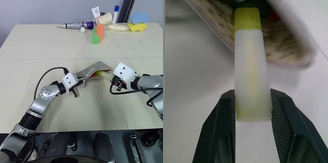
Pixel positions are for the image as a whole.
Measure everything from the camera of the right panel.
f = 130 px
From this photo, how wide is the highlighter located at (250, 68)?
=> 23 mm
